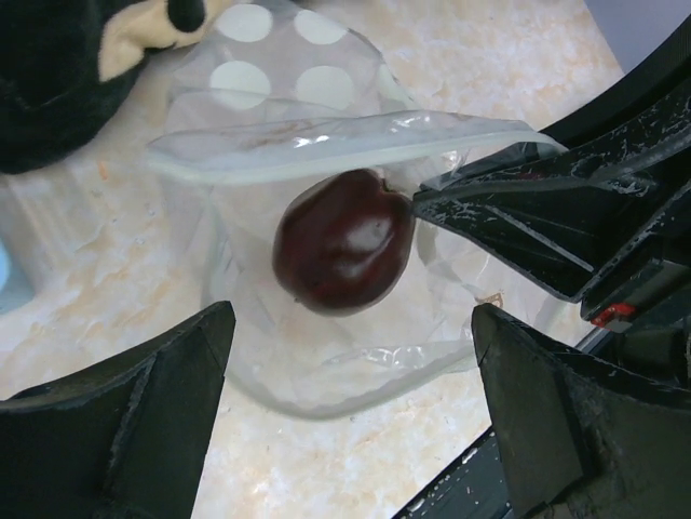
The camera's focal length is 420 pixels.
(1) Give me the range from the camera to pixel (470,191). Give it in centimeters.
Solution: approx. 16.6 centimeters
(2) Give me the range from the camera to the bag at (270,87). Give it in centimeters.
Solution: approx. 21.0 centimeters
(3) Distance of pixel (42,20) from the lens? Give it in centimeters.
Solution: approx. 22.7 centimeters
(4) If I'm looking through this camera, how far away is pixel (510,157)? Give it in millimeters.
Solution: approx. 158 millimeters
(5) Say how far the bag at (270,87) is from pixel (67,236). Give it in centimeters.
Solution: approx. 19.6 centimeters
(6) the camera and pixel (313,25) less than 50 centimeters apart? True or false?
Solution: true
